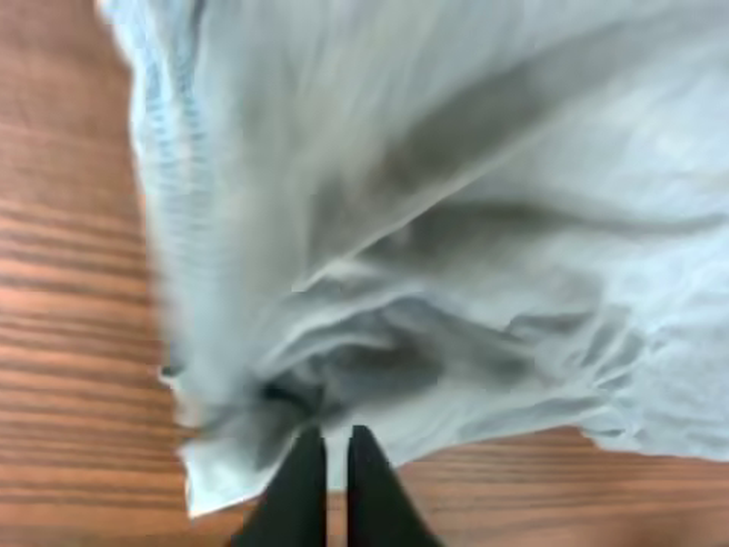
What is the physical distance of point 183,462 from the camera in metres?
0.163

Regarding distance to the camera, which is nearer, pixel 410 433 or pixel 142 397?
pixel 142 397

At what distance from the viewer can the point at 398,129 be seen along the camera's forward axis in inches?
4.88

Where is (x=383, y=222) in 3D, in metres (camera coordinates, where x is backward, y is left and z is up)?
(-0.133, -0.005, 0.014)

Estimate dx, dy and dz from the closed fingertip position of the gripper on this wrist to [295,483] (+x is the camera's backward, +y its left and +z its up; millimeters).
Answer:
(26, 4, 4)

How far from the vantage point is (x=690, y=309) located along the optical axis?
0.211 meters

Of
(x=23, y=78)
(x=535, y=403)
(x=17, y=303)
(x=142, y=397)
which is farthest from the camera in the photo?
(x=535, y=403)

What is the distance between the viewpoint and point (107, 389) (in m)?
0.137

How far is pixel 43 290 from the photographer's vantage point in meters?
0.116

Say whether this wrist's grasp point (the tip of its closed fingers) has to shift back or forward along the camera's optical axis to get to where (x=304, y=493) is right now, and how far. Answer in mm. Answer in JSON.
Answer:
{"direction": "back", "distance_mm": 28}

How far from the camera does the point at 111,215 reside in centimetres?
11.1

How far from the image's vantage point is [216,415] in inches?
5.96

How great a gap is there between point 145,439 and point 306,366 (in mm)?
57

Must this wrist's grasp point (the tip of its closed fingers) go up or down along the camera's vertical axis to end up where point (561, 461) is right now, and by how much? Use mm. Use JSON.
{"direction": "down", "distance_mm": 61}

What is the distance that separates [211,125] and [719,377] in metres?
0.272

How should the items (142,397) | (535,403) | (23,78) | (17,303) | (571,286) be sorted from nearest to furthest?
1. (23,78)
2. (17,303)
3. (142,397)
4. (571,286)
5. (535,403)

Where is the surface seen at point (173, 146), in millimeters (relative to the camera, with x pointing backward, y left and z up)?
(-106, 42, 28)

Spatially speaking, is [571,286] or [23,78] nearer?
[23,78]

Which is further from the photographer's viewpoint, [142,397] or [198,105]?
[142,397]

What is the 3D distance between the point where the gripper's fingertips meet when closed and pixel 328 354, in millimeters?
59

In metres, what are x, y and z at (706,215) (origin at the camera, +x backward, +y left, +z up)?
(-0.181, -0.122, 0.021)

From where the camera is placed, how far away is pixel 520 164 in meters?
0.142

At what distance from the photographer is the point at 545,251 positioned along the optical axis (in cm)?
16.2

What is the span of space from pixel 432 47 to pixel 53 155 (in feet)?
0.285

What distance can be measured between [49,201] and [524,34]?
0.384 feet

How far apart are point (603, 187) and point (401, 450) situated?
11.7 centimetres

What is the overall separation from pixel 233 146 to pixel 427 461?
0.159 meters
